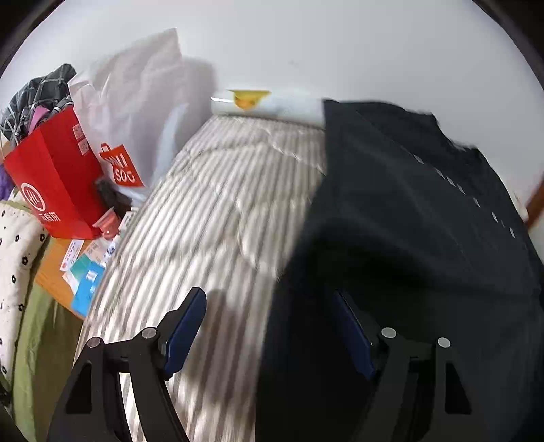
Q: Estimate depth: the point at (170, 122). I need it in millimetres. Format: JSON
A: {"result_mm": 288}
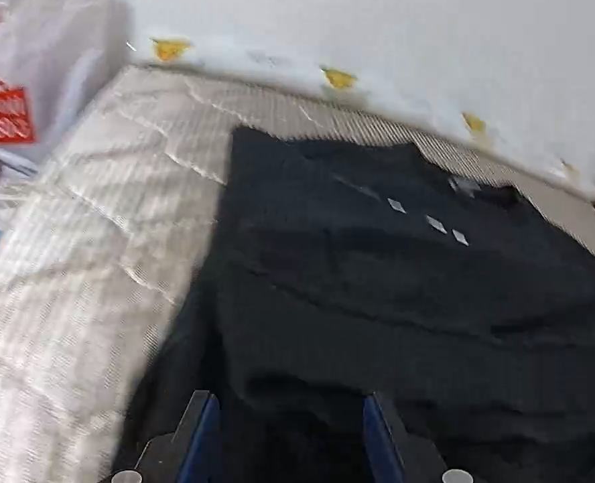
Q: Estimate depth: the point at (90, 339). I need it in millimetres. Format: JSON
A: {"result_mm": 214}
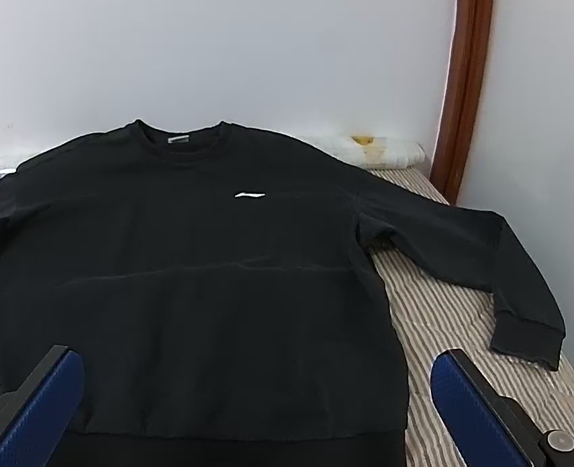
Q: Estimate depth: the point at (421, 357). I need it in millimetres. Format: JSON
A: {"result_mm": 440}
